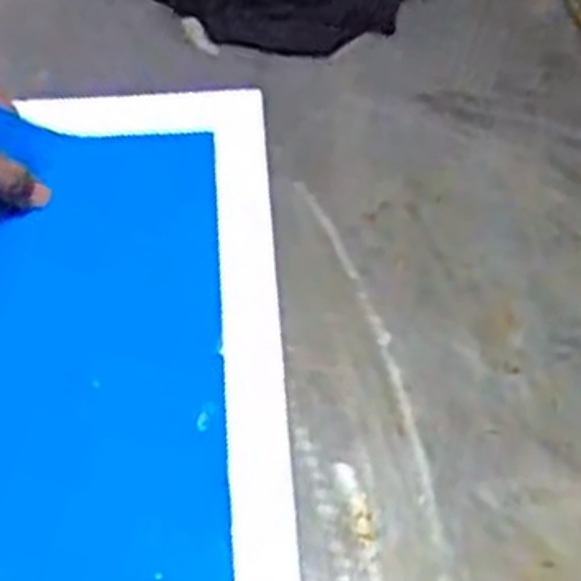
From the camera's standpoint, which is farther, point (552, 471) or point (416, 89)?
point (416, 89)

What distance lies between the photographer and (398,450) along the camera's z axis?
59.8 cm

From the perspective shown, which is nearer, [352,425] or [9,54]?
[352,425]

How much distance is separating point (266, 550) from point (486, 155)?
0.273 meters

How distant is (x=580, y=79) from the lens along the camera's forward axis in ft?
2.425

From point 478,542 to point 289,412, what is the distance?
11.3 centimetres

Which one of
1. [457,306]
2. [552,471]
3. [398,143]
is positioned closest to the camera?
[552,471]

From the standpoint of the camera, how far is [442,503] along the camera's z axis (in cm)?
58.0

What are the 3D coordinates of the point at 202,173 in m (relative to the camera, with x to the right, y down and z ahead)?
(-0.049, -0.066, 0.694)

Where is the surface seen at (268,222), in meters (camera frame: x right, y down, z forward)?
(-0.012, -0.036, 0.650)

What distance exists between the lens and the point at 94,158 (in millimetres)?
701

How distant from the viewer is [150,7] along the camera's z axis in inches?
30.88

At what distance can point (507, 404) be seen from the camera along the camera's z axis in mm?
610

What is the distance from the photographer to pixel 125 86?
727 mm

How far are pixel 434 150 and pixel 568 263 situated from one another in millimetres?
111

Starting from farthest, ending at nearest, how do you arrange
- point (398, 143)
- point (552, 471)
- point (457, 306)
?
point (398, 143), point (457, 306), point (552, 471)

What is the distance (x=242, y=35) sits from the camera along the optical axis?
30.35 inches

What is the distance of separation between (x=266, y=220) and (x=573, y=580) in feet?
0.799

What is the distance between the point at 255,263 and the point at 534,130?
20.0cm

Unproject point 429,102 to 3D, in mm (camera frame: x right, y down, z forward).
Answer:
(84, -113, 733)

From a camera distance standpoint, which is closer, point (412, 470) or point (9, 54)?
point (412, 470)

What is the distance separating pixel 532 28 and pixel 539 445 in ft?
0.936

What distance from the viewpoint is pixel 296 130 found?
2.458 feet
